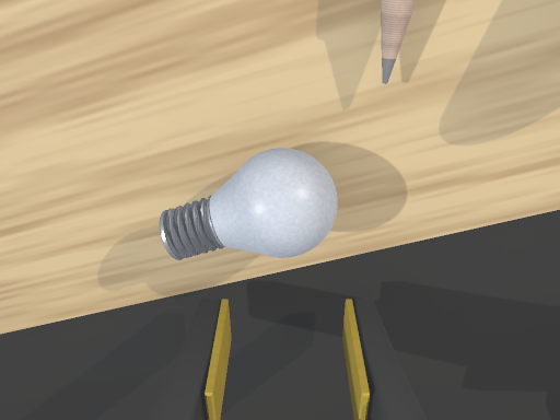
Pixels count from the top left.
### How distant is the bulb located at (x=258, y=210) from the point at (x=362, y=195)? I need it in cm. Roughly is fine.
approx 3 cm

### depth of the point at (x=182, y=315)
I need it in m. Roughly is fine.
0.13 m.

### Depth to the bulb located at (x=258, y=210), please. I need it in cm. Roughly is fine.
Somewhere near 9 cm.

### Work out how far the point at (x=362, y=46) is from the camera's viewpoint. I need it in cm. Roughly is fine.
I'd say 9 cm.

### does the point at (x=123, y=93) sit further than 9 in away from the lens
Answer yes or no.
no

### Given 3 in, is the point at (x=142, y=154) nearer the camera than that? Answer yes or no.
no

